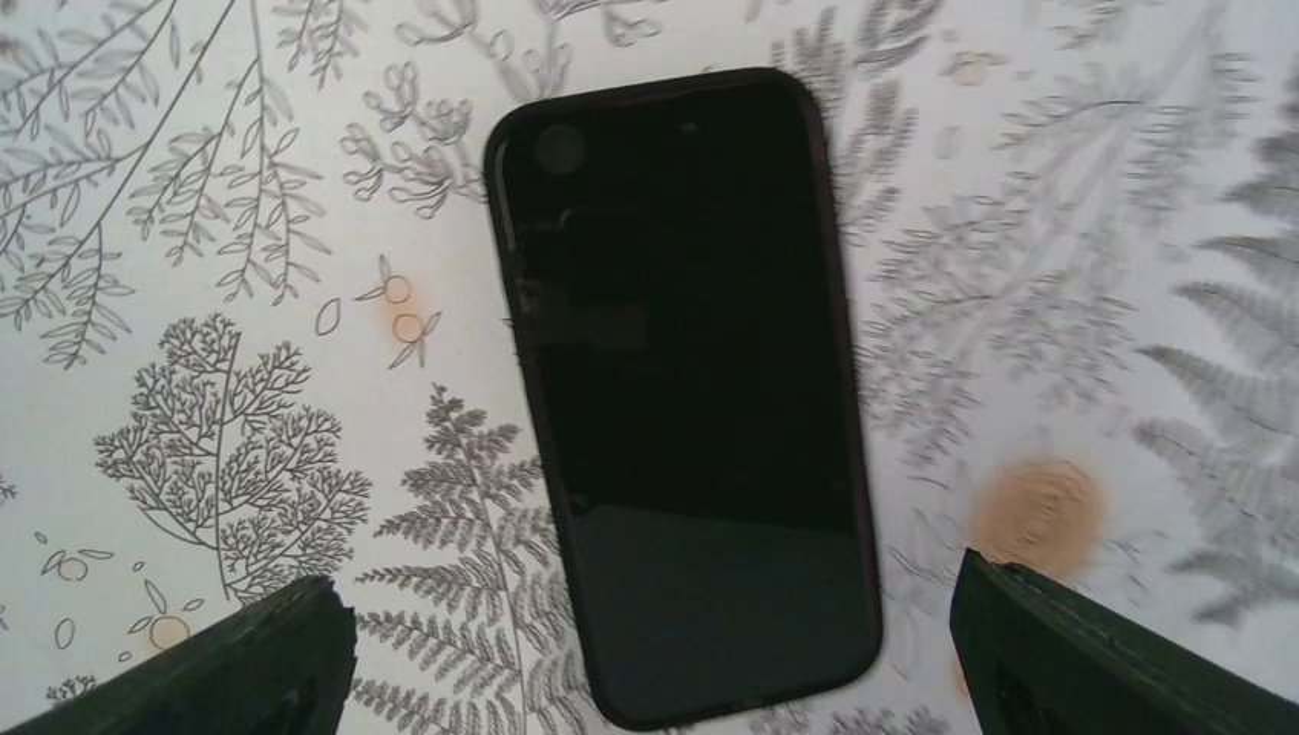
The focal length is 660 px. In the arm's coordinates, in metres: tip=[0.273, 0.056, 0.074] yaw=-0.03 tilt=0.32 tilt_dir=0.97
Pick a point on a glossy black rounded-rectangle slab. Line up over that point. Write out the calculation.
Glossy black rounded-rectangle slab: pixel (691, 383)
Spot straight below the gripper: (620, 465)
Offset right in the picture ≈ 0.017 m
Offset up in the picture ≈ 0.020 m
Picture right, in the arm's axes = (cos(yaw), sin(yaw)) = (cos(-0.03), sin(-0.03)) = (1.000, -0.030)
Picture up, in the arm's axes = (-sin(yaw), cos(yaw)) = (0.030, 1.000)
Move = offset right × picture right + offset up × picture up = 0.017 × (1.000, -0.030) + 0.020 × (0.030, 1.000) = (0.018, 0.019) m
New position = tip + move = (0.273, 0.056) + (0.018, 0.019) = (0.291, 0.075) m
Distance to move = √(0.018² + 0.019²) = 0.026 m
Already lined up (within 0.02 m)? 0.026 ≥ 0.02, so no
